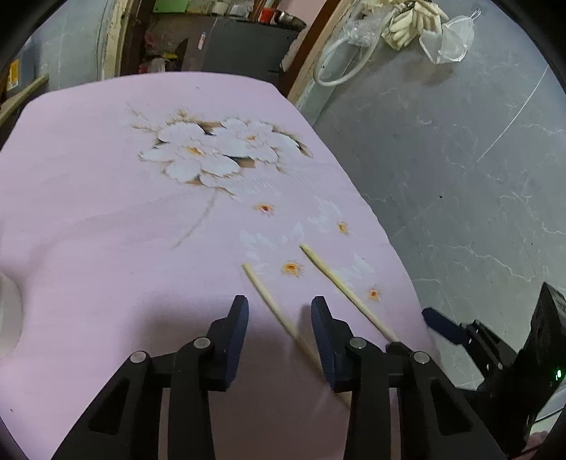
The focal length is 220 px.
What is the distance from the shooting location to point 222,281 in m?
0.125

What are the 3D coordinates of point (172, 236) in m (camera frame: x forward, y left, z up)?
(0.127, 0.068, 0.006)

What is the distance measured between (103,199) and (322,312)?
0.167 m

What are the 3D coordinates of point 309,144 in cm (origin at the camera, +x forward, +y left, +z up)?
(26.0, -3.9, 13.3)

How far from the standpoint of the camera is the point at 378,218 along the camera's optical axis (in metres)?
0.689

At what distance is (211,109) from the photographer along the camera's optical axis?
0.229 m

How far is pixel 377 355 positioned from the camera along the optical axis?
0.226 feet

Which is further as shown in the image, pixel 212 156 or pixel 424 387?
pixel 212 156

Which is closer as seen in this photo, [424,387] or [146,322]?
[424,387]

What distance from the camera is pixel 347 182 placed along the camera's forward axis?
24.3 centimetres

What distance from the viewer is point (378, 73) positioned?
51.7cm

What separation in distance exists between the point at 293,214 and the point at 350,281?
0.229ft

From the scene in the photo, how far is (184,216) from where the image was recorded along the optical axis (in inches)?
5.43

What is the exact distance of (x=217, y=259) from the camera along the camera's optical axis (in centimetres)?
13.1

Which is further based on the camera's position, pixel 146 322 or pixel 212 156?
pixel 212 156

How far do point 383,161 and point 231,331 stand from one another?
0.723m

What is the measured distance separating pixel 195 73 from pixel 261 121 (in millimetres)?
182

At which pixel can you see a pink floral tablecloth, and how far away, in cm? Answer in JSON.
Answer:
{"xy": [106, 212], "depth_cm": 11.6}
